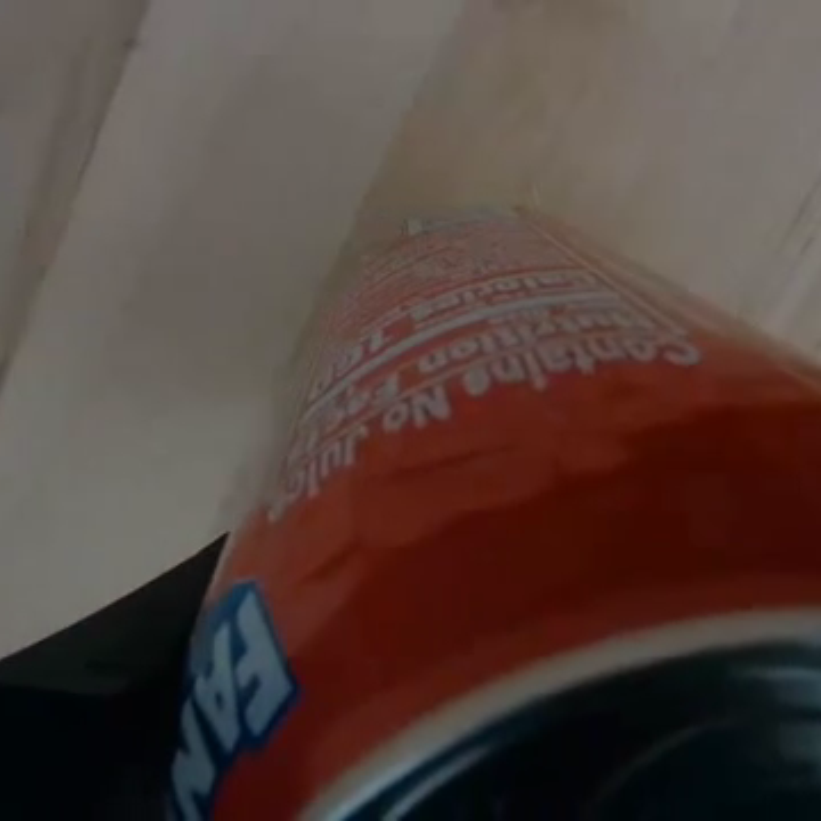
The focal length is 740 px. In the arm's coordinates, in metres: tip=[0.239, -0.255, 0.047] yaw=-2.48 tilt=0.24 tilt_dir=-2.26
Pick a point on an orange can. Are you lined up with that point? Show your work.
Orange can: pixel (653, 548)
Where the gripper would land: (458, 428)
Offset right in the image: about -0.011 m, ignoring height (the point only appears right of the landing spot because of the viewpoint)
Offset up in the image: about 0.029 m, ignoring height (the point only appears below the landing spot because of the viewpoint)
Image right, in the arm's axes = (cos(yaw), sin(yaw)) = (cos(-2.48), sin(-2.48)) = (-0.789, -0.614)
Image up, in the arm's axes = (-sin(yaw), cos(yaw)) = (0.614, -0.789)
Move = offset right * image right + offset up * image up = -0.011 * (-0.789, -0.614) + 0.029 * (0.614, -0.789) = (0.026, -0.016) m
Goal = tip + move = (0.239, -0.255) + (0.026, -0.016) = (0.265, -0.271) m
Distance to move = sqrt(0.026^2 + (-0.016)^2) = 0.031 m
Lined up (within 0.02 m)? 0.031 >= 0.02, so no
